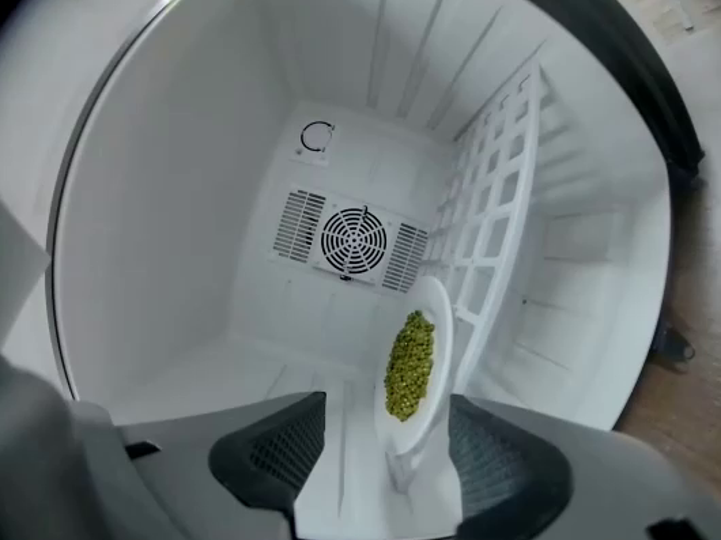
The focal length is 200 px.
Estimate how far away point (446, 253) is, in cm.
19.2
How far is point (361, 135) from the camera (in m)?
0.231
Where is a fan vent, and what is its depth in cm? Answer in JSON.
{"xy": [354, 234], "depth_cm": 25.0}
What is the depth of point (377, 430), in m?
0.182
